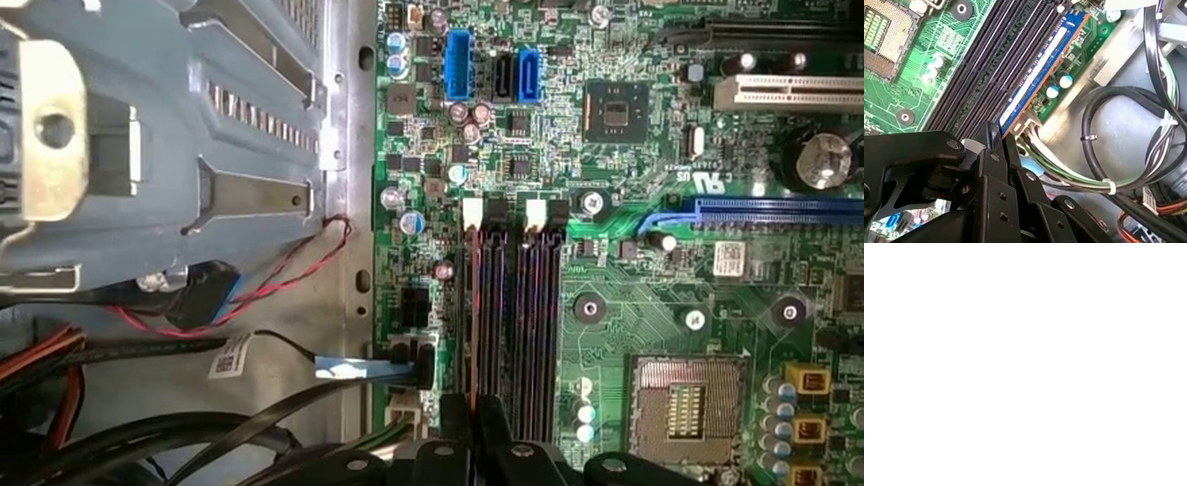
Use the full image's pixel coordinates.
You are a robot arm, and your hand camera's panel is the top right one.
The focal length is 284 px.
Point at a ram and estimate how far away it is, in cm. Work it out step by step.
Location: (1042, 70)
Edge pixels: (1001, 128), (1078, 13)
Apparent size = sqrt((1078 - 1001)^2 + (128 - 13)^2) = 138 px
True size ≈ 7.6 cm
Distance = focal length * true size / apparent size = 284 * 7.6 / 138 = 15.6 cm
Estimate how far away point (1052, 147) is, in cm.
21.7
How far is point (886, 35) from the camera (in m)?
0.162
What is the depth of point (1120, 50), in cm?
17.5
